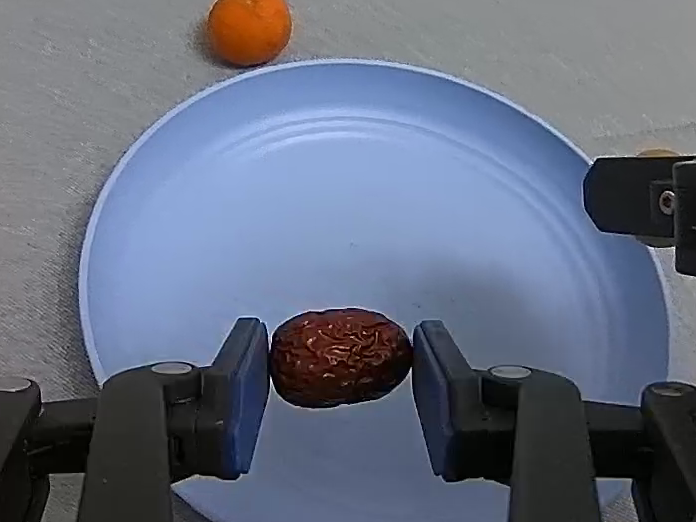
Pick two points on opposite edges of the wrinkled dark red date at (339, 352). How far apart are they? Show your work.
Real span ≈ 1.8 cm
Endpoints: (335, 311), (345, 403)
Span in the image = √((345 − 335)² + (403 − 311)²) = 93 px
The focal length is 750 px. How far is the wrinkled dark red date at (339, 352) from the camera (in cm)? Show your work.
Distance from the camera = focal length × real span ÷ span in the image = 750 × 1.8 ÷ 93 = 14.5 cm
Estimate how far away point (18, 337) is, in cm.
22.4
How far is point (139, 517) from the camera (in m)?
0.066
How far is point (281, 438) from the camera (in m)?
0.215
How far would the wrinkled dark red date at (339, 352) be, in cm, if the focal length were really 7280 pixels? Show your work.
Distance from the camera = focal length × real span ÷ span in the image = 7280 × 1.8 ÷ 93 = 140.9 cm
